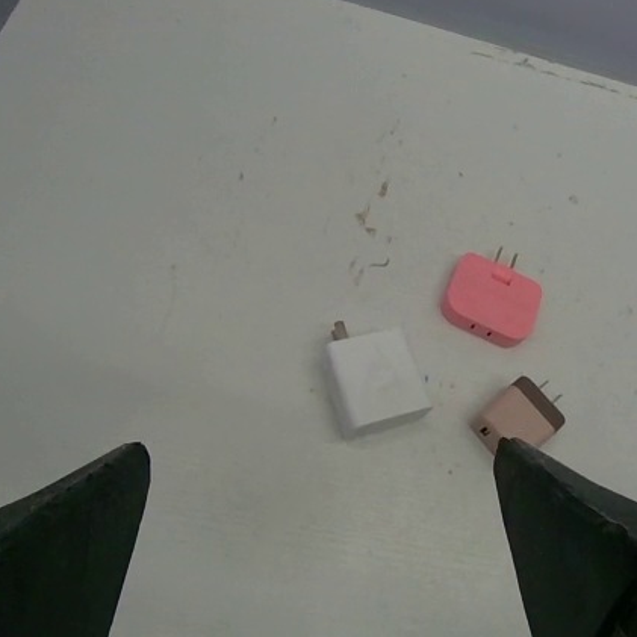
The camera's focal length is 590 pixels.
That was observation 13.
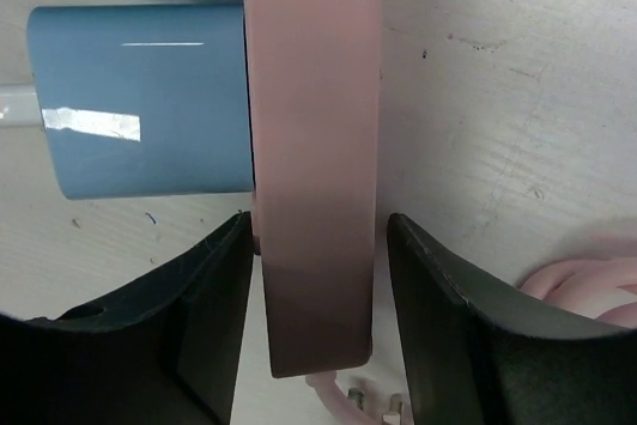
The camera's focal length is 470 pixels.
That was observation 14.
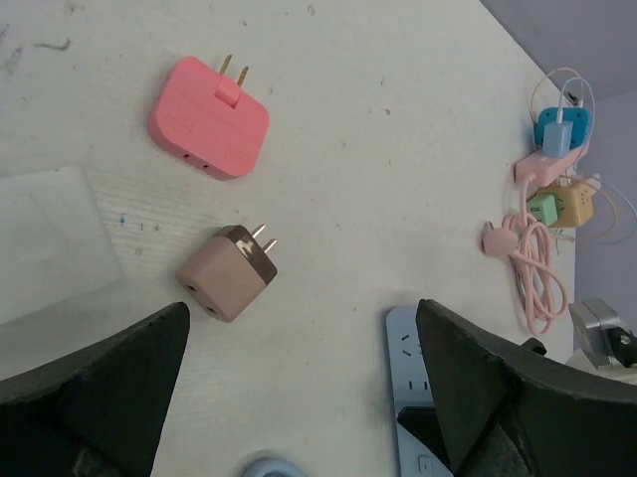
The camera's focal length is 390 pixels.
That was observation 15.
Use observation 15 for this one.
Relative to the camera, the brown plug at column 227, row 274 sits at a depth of 22.1 cm.
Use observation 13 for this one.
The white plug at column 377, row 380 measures 5.4 cm across.
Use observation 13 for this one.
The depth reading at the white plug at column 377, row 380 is 35.4 cm.
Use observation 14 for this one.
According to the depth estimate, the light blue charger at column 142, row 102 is 10.5 cm from the camera.
